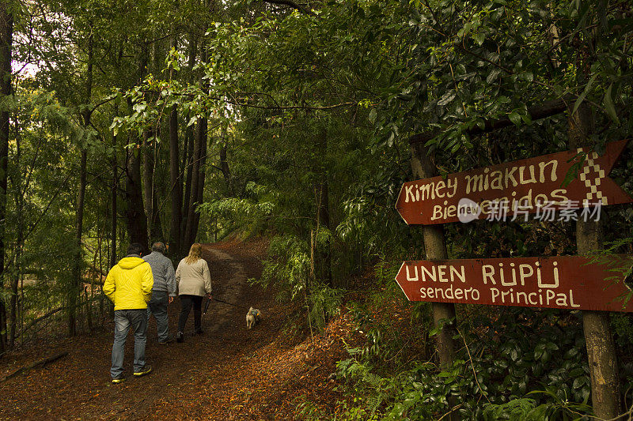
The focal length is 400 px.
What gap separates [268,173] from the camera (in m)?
7.16

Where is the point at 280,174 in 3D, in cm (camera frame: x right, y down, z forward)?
(-65, -66, 723)

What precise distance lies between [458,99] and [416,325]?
9.56 ft

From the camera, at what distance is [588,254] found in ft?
8.44

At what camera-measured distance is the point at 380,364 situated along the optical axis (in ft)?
15.0

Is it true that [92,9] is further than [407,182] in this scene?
Yes

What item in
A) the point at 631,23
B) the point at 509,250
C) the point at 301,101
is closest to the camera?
the point at 631,23

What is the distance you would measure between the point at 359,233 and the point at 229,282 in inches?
410

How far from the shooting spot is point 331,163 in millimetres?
6508

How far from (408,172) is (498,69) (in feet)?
4.46

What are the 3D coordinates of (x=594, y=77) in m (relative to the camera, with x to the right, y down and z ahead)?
(1.18, -0.57, 1.69)

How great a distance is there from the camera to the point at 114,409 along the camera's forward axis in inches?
199

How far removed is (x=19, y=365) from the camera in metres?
6.70

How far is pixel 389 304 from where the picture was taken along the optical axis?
17.8 feet

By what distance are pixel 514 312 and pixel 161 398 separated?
4588 millimetres

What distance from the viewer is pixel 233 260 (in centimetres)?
1738

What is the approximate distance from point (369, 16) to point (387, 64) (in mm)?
848

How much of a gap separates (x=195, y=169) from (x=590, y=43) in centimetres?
1493

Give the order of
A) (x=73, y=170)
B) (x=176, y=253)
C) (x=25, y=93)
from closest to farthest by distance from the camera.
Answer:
(x=25, y=93), (x=73, y=170), (x=176, y=253)

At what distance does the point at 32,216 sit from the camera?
715 cm

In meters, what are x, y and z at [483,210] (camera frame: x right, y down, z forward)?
(1.29, 0.00, 3.07)

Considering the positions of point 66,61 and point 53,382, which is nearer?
point 53,382

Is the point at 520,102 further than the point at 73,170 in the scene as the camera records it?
No
